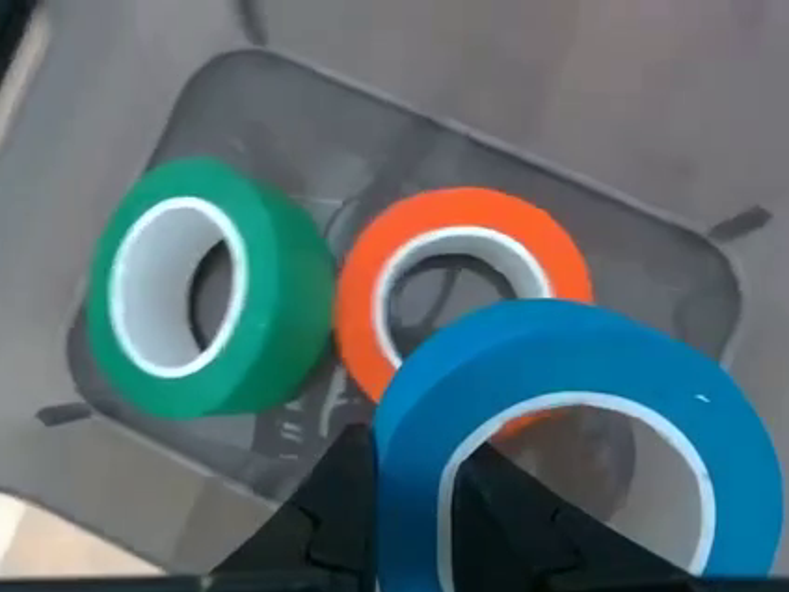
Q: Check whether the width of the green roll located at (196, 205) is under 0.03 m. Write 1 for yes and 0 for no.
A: 0
